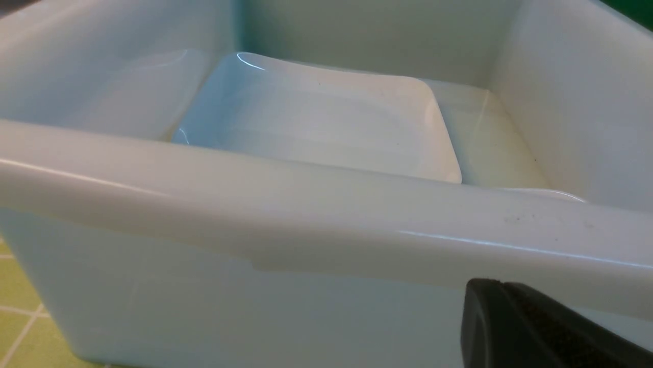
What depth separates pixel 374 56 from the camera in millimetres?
554

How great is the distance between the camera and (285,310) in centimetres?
17.7

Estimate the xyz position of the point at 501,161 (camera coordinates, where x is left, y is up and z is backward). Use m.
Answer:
(-0.169, 0.028, -0.452)

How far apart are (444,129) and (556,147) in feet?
0.352

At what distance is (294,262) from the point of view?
0.434ft

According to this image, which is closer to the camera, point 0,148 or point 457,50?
point 0,148

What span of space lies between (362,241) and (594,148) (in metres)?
0.321

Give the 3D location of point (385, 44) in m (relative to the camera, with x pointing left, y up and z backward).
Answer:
(-0.068, 0.171, -0.546)

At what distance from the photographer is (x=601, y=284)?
127 millimetres

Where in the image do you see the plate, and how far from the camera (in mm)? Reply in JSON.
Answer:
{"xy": [327, 123], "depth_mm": 463}

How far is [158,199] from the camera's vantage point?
12.5 cm

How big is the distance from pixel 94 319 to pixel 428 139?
34.7 cm

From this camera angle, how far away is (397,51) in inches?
21.61

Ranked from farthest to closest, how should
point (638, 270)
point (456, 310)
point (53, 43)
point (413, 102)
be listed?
1. point (413, 102)
2. point (53, 43)
3. point (456, 310)
4. point (638, 270)

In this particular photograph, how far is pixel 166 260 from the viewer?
16.6 centimetres

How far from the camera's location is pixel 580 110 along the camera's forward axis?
1.284 ft

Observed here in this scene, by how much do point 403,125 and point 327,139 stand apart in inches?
3.54

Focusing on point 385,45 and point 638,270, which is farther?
point 385,45
